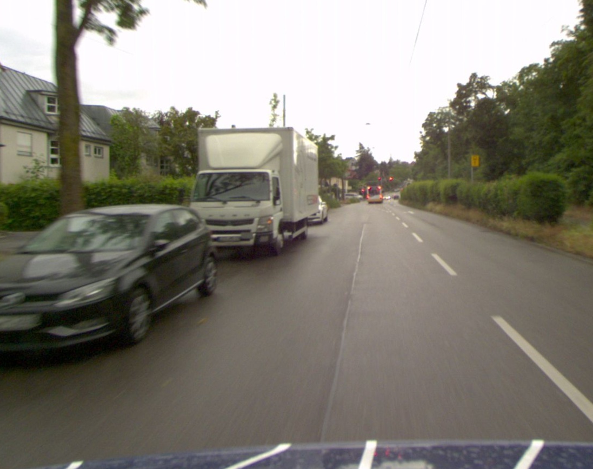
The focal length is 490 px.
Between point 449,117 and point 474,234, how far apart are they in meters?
60.1

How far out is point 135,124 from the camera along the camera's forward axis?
34978 mm

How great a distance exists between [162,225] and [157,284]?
99cm

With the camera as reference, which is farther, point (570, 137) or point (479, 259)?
point (570, 137)

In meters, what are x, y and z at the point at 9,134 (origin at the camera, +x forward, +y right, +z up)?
(28.66, -14.89, 5.44)

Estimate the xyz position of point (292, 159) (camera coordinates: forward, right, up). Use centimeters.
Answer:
(1309, 2, 199)

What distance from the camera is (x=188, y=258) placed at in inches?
281

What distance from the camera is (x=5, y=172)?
2855cm

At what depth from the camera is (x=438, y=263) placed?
34.7 feet

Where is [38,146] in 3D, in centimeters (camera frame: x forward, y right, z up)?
(3095, -1451, 519)

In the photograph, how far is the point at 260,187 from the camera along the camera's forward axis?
42.3 feet

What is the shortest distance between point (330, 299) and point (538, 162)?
106 feet

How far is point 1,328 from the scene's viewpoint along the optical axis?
4946mm

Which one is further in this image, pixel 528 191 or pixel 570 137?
pixel 570 137

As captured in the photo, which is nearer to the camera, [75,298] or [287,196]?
[75,298]

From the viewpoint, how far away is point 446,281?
8624 mm

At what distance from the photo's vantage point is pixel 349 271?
10.3m

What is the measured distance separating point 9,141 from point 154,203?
37.6ft

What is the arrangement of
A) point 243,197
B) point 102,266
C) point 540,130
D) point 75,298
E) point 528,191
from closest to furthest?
point 75,298, point 102,266, point 243,197, point 528,191, point 540,130

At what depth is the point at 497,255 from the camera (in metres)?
11.5

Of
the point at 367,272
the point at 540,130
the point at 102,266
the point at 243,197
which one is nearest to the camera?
the point at 102,266

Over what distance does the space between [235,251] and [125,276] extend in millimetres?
6758

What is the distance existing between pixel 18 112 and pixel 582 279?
1194 inches
